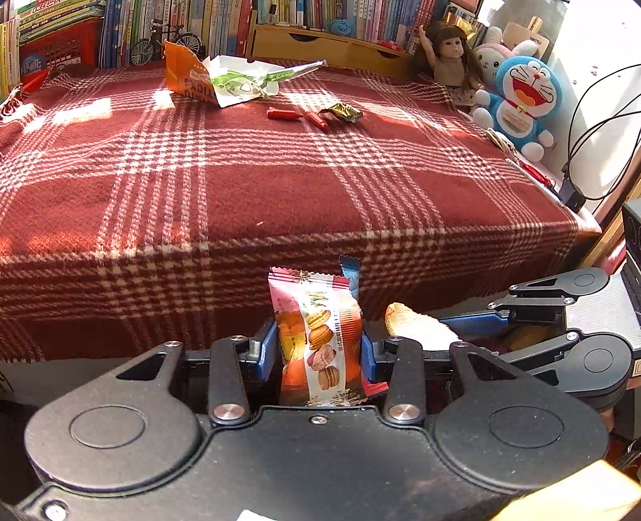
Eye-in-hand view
Query: Depth check: which is nearer the camera, the point at (386, 201) or the point at (416, 40)?
Result: point at (386, 201)
Query: Which object lies further away from the lens, the point at (238, 204) or the point at (399, 209)?
Result: point at (399, 209)
Query: how far is it the point at (416, 40) to the point at (399, 209)
(in meters) Digits only.
Result: 0.694
Query: I'm checking: the point at (110, 184) further than 0.14 m from the camera? Yes or no?
Result: yes
Query: Report the depth value at the point at (272, 173). (in meters) Digits only.
Result: 0.260
Query: Please tell me the depth of the point at (179, 359) as seen from the camera. (in meters) Digits only.
Result: 0.083
Query: how far between the point at (110, 184) and the point at (386, 201)
(in meters) Digits only.
Result: 0.245
